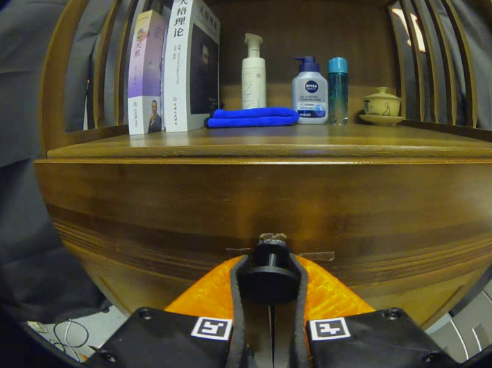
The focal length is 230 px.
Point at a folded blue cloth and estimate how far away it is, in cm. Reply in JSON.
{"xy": [252, 117], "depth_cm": 32.6}
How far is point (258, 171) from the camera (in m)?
0.149
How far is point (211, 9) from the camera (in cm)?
40.9
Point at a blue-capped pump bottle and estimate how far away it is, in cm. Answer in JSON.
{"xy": [309, 91], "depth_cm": 35.4}
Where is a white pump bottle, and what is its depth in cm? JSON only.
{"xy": [253, 74], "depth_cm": 35.7}
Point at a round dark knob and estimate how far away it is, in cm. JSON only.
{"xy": [269, 275], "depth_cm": 11.5}
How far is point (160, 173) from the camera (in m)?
0.153
